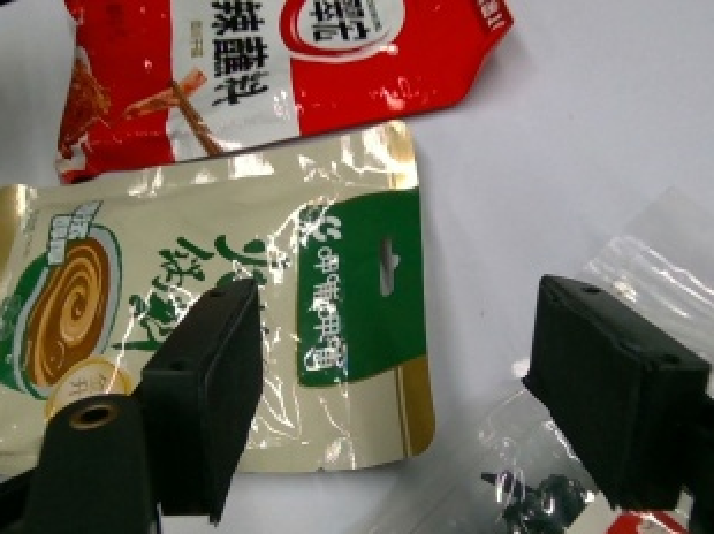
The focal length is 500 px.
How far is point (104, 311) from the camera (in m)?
0.180
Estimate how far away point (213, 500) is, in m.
0.069
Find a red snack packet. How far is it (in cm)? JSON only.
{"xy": [213, 77], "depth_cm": 24.1}
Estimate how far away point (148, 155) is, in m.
0.224
